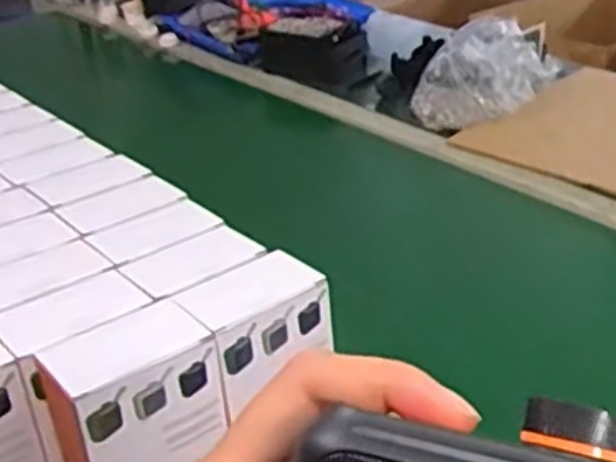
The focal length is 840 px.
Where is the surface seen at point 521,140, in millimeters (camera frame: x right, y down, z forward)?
(285, -122, 1103)

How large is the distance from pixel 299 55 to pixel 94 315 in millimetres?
914

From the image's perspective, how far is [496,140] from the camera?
1126 mm

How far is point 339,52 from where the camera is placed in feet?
4.672

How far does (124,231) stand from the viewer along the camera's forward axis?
71.6cm

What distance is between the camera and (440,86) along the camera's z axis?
4.111 feet

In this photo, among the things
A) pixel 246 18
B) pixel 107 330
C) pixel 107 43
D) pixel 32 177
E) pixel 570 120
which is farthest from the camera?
pixel 107 43

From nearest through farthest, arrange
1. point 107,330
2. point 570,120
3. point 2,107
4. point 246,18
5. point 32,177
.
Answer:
point 107,330
point 32,177
point 2,107
point 570,120
point 246,18

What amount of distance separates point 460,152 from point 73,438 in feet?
2.302

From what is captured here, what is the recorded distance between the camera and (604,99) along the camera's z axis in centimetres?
118.9

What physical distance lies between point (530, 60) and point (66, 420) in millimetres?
898

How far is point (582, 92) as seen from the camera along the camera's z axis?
1.214m

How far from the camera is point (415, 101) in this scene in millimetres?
1264

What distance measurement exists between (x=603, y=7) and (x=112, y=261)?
191.7 cm

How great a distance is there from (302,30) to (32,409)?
0.955 meters

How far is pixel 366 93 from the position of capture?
4.434 ft

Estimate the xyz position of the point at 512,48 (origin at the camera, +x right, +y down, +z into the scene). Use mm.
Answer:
(303, -271, 1224)

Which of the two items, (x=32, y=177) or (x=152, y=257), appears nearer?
(x=152, y=257)

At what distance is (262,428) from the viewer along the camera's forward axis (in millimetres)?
201

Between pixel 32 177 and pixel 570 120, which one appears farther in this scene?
pixel 570 120

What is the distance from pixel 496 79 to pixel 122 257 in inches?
28.07

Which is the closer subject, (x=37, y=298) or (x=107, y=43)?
(x=37, y=298)

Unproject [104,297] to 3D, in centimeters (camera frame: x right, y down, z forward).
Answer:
(-14.4, 4.8, 63.1)
